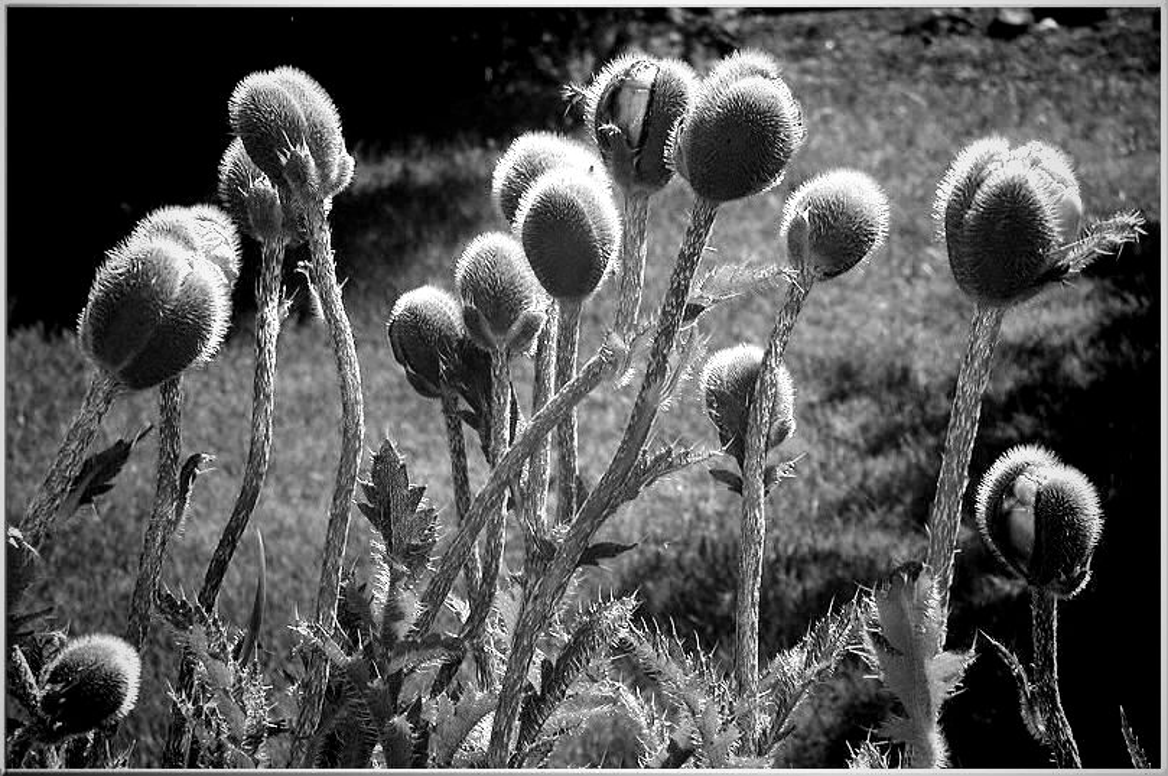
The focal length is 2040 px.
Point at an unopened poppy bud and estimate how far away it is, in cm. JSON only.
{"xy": [90, 684], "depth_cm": 44.8}
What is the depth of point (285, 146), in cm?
46.8
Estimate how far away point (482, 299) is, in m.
0.466
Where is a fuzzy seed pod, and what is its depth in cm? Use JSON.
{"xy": [1007, 218], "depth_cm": 44.2}
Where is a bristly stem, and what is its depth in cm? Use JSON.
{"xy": [604, 487], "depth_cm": 44.1}
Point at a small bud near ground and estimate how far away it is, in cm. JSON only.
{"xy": [1040, 519], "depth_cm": 46.2}
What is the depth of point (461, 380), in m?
0.498
